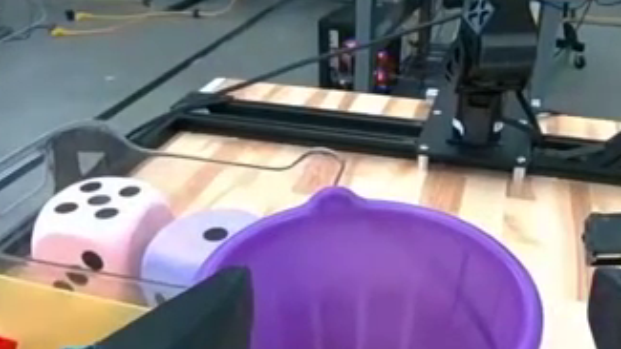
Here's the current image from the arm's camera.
**Question:** If I wanted my jaws lined up with the purple cup located at (388, 317), how far would I slide sideways? Report lengths in cm.
**Answer:** 0.1 cm to the left

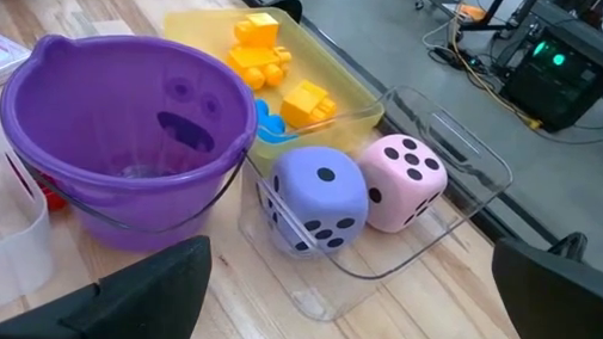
**Question:** If I wanted my jaws lined up with the pink die located at (404, 182), how far would I slide sideways? Report lengths in cm.
**Answer:** 7.5 cm to the right

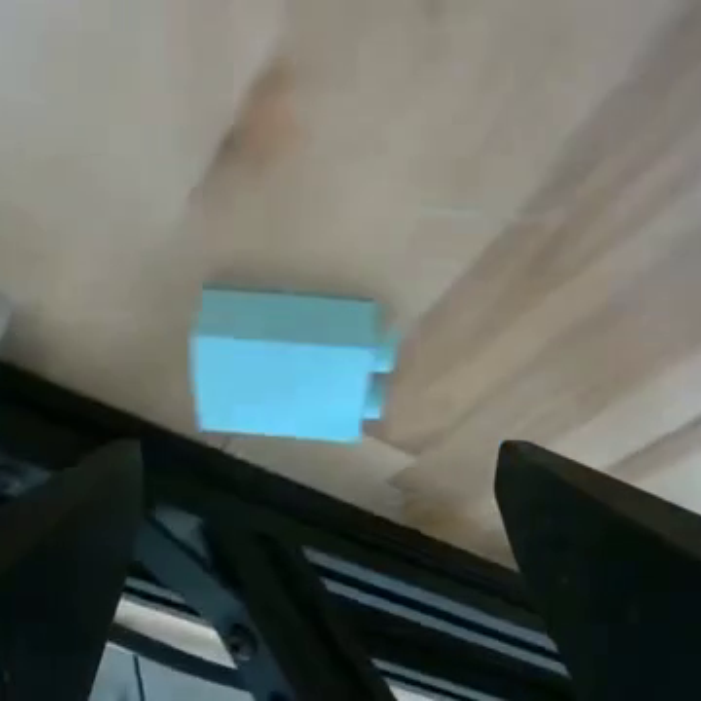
**Question:** If I wanted my jaws lined up with the light blue brick located at (289, 365), how far would I slide sideways? Report lengths in cm.
**Answer:** 0.6 cm to the left

